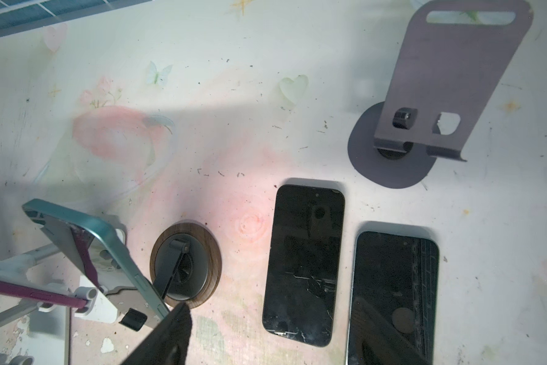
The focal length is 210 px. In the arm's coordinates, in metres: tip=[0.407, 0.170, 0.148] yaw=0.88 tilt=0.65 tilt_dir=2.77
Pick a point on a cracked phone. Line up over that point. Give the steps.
Cracked phone: pixel (300, 288)
Spot straight below the gripper: (295, 261)
Error right in the image ≈ 0.005 m
Error up in the image ≈ -0.025 m
Image right, in the arm's axes = (cos(yaw), sin(yaw)) = (cos(0.88), sin(0.88)) = (0.637, 0.771)
Image up, in the arm's axes = (-sin(yaw), cos(yaw)) = (-0.771, 0.637)
Move = error right × image right + error up × image up = 0.005 × (0.637, 0.771) + (-0.025) × (-0.771, 0.637) = (0.022, -0.012) m
Goal = tip + move = (0.407, 0.170) + (0.022, -0.012) = (0.429, 0.158) m
Length of the move = √(0.022² + (-0.012)²) = 0.025 m
Lined up already (within 0.02 m)? 0.025 ≥ 0.02, so no
